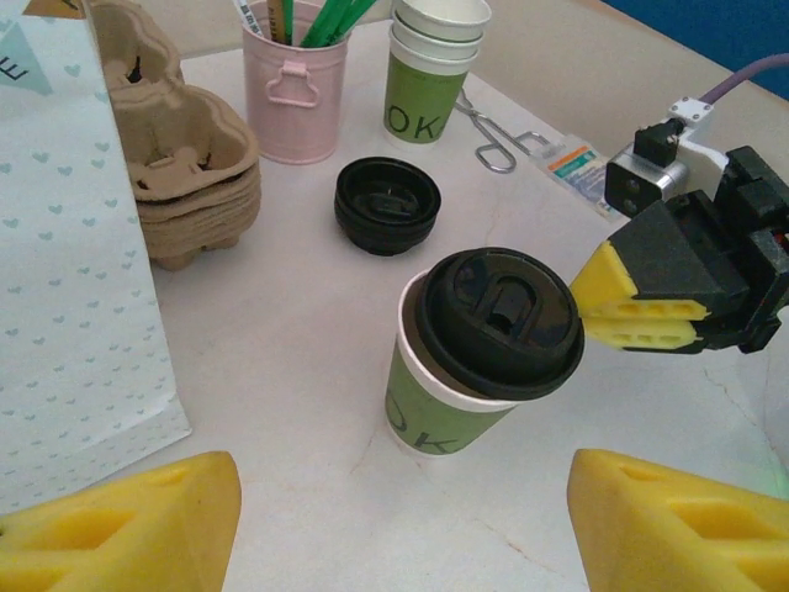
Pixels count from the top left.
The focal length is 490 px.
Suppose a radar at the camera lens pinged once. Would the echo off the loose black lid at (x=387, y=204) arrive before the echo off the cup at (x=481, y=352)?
no
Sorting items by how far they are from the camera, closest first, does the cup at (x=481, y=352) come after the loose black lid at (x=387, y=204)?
no
